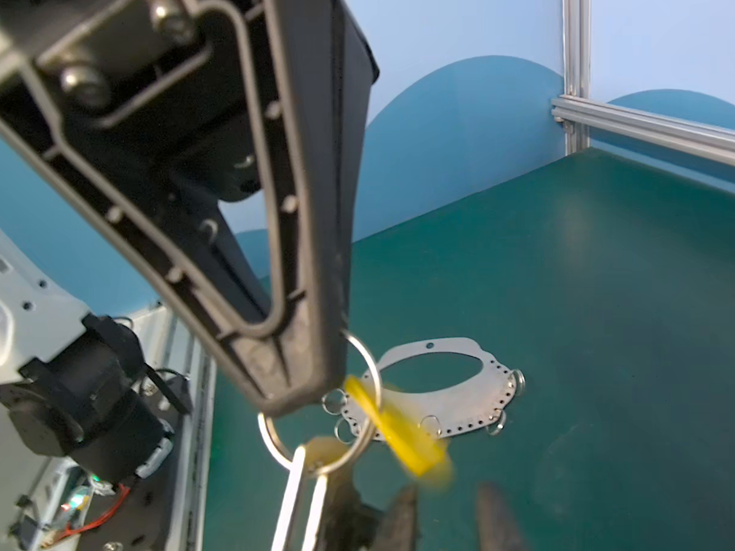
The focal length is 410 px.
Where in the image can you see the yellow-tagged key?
(398, 435)

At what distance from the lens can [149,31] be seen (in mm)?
81

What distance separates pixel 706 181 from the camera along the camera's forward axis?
52.4cm

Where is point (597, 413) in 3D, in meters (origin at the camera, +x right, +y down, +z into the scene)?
(0.197, 0.110, 0.317)

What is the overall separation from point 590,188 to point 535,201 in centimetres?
9.3

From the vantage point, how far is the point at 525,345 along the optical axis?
0.402m

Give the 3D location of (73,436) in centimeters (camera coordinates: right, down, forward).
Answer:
(-22.8, 12.1, 38.0)

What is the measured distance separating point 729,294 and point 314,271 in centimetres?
48.0

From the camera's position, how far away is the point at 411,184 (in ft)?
2.349

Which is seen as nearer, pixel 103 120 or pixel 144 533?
pixel 103 120

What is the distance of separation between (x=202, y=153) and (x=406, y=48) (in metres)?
0.626

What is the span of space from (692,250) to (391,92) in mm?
486

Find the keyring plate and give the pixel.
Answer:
(448,372)

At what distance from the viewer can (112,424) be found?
39.7 cm

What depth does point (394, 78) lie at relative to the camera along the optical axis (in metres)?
0.651

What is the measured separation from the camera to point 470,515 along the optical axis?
29.0 centimetres

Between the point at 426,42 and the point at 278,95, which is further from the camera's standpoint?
the point at 426,42

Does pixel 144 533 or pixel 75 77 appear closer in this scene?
pixel 75 77

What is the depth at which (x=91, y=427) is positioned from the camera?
38.0cm
